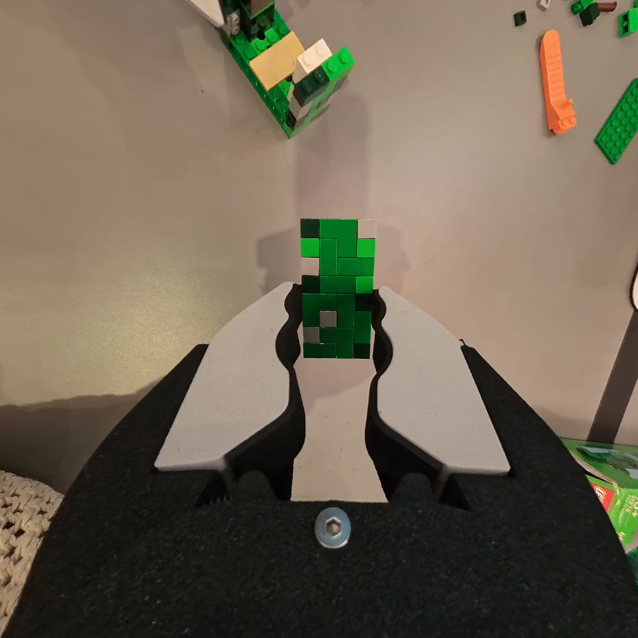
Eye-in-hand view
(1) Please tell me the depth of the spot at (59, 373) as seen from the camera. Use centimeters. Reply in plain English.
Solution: The distance between the lens and the spot at (59, 373) is 20.5 cm.
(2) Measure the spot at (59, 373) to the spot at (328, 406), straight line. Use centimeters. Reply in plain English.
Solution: The 3D distance between the spot at (59, 373) and the spot at (328, 406) comes to 18.0 cm.
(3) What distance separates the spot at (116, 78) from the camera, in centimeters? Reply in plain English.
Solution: The distance between the lens and the spot at (116, 78) is 17.8 cm.
